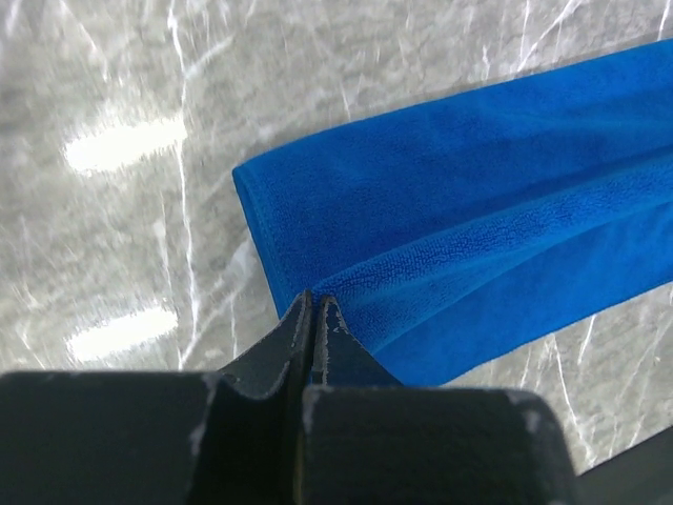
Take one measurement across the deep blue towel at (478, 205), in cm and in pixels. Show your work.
Physical span ≈ 16.9 cm
Endpoints: (449, 97), (517, 345)
Span in pixels = sqrt((517 - 449)^2 + (345 - 97)^2) = 257 px
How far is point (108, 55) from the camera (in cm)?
18.4
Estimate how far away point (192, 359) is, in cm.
22.5
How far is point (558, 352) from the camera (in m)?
0.300
